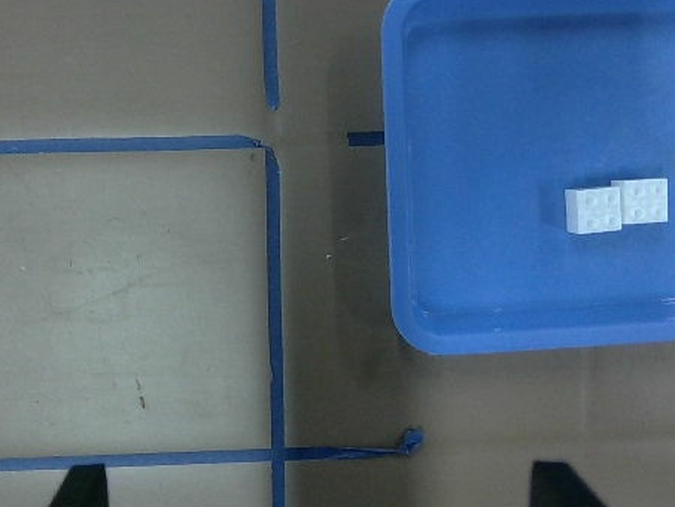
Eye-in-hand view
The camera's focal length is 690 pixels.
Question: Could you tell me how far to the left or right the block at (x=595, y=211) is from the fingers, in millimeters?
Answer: 221 right

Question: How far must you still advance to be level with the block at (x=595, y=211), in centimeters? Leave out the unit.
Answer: 34.7

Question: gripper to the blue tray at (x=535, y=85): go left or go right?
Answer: right

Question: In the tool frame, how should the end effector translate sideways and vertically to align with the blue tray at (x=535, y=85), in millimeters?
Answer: 182 right, 118 up

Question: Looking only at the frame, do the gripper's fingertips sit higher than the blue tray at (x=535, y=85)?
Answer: no

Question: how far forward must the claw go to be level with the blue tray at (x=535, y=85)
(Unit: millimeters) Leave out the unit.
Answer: 368

